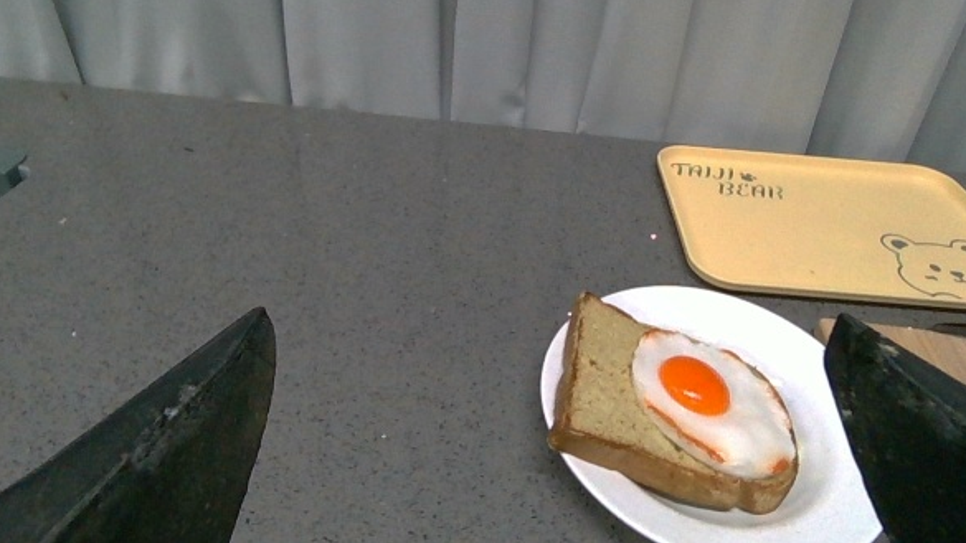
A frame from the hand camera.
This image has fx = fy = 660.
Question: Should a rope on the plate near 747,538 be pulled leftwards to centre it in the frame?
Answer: yes

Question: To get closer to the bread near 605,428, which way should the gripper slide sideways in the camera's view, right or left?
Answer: right

